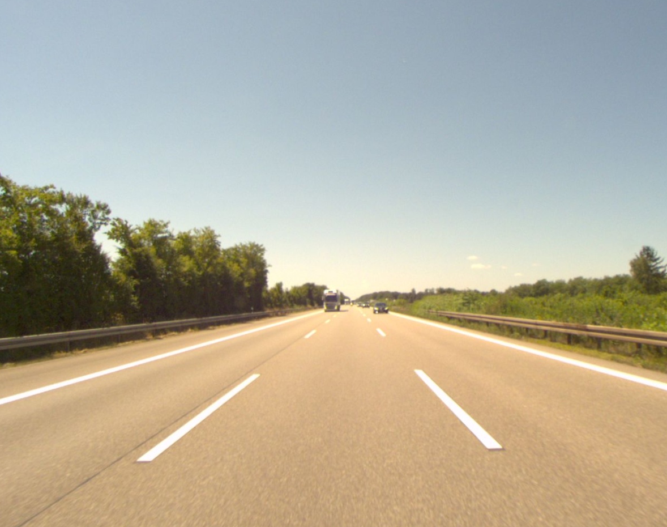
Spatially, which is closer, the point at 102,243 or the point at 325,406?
the point at 325,406

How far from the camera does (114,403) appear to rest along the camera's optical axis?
9034mm

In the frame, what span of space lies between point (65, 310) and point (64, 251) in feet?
8.42

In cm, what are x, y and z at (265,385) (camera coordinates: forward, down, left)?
(1032, 249, 136)

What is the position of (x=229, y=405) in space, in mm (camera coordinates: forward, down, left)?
(8447, 2369, 1725)

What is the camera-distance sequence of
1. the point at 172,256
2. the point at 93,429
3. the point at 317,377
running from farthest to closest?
the point at 172,256 > the point at 317,377 > the point at 93,429

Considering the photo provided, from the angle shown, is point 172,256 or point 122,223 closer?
point 122,223

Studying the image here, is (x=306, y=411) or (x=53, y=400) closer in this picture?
(x=306, y=411)

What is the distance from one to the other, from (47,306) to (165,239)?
47.0 feet

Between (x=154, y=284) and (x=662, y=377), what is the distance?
28351 mm

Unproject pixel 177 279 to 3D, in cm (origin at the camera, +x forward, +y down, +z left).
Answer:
(3790, 128, 1129)

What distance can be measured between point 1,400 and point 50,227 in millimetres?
15136

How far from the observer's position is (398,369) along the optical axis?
40.2 feet

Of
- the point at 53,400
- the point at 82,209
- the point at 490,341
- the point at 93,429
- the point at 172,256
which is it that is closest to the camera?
the point at 93,429

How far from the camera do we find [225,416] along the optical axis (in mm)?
7587

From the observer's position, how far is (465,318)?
2940cm

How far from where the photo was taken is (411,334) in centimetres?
2379

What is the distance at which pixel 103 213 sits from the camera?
2665cm

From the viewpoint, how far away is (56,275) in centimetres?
2288

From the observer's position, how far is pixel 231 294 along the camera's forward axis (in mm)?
50293

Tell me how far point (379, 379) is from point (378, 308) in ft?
191

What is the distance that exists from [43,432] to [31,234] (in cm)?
1629

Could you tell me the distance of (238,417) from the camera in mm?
7425
